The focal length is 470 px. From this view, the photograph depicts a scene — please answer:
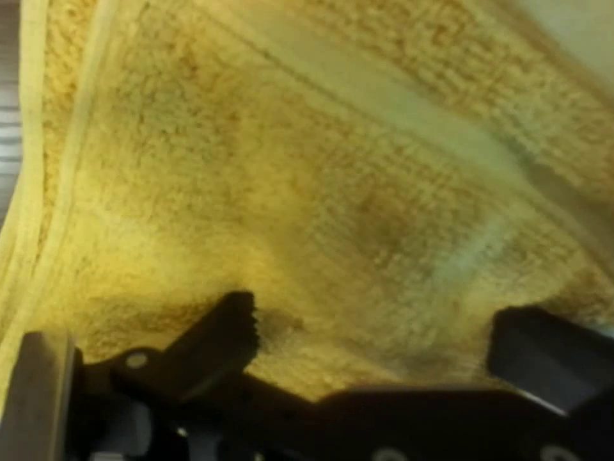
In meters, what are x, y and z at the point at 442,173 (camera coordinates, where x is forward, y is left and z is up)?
(0.123, -0.035, 0.015)

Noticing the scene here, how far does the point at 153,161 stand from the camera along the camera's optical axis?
0.404ft

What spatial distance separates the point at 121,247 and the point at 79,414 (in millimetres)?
59

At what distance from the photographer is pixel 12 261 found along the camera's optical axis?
0.440 ft

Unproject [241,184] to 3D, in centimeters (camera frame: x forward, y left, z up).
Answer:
(12.9, 1.8, 1.3)

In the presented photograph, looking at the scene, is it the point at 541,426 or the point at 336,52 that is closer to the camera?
the point at 541,426

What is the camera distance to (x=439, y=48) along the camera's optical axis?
11.2 cm

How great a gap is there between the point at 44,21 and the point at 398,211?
0.100 m

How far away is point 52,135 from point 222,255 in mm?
56

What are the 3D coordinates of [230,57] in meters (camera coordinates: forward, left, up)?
(0.113, 0.019, 0.042)

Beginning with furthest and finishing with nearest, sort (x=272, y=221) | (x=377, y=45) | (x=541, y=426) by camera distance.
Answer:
1. (x=272, y=221)
2. (x=377, y=45)
3. (x=541, y=426)

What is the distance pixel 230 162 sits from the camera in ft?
0.412

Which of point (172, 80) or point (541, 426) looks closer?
point (541, 426)

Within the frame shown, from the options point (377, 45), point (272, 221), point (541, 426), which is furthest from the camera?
point (272, 221)

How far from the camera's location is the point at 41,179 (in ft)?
0.407

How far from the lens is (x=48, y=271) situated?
135 mm

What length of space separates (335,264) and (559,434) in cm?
7.3

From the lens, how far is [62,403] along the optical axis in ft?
0.284

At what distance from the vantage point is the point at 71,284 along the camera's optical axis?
0.138 m

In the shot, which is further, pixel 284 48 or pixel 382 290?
pixel 382 290

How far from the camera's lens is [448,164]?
12.2 centimetres

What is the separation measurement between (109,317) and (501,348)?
0.118m
